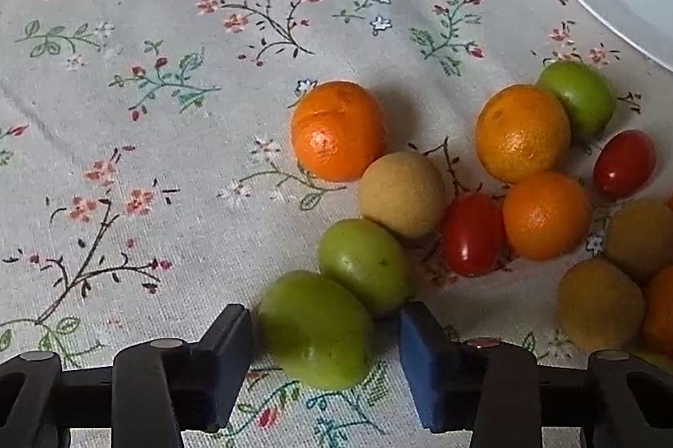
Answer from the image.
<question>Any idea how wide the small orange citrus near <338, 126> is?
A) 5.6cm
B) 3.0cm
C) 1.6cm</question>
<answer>B</answer>
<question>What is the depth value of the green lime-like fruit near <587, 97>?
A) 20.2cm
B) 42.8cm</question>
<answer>A</answer>
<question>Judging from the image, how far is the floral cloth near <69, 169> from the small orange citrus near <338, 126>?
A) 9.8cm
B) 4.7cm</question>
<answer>A</answer>
